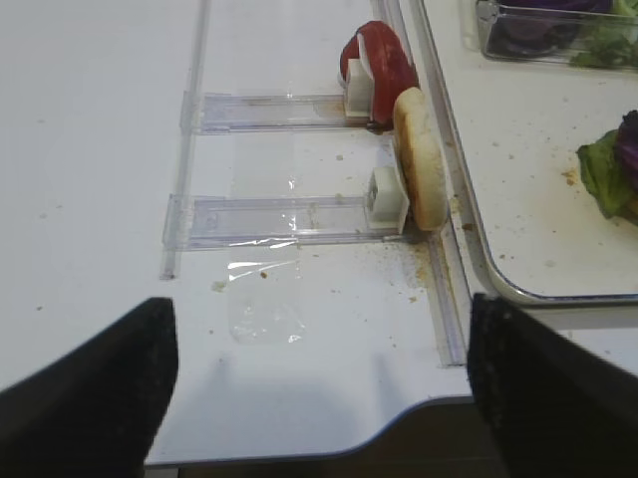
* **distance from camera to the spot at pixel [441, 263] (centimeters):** 31.3
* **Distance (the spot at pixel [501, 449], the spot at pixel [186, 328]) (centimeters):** 21.5
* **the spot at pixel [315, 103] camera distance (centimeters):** 39.1
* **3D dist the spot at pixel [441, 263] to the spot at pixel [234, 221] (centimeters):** 13.8
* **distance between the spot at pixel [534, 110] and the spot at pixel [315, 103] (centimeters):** 17.4
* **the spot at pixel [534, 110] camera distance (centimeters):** 39.0
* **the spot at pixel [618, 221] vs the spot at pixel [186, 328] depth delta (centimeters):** 4.7
